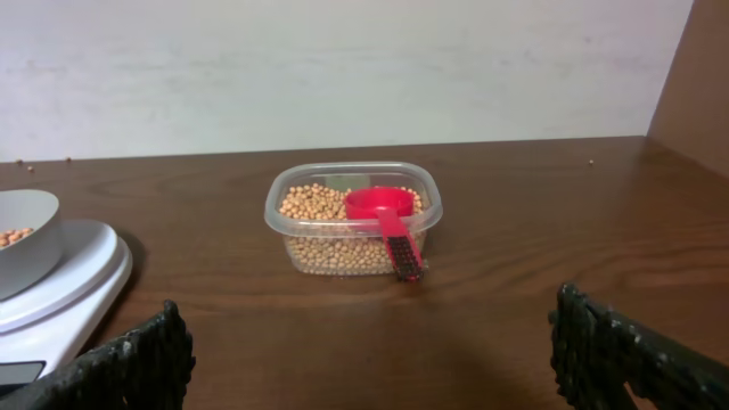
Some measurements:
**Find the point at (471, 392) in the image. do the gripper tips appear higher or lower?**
Higher.

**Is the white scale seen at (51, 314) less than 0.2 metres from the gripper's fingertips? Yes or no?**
No.

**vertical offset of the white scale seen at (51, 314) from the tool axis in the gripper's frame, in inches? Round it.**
5 down

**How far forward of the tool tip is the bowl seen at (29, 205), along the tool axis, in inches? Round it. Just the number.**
9

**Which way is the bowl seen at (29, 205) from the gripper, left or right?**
left

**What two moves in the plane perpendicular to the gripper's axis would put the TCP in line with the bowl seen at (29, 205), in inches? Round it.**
12 left, 3 down

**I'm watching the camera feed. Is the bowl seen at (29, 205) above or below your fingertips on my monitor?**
Above.

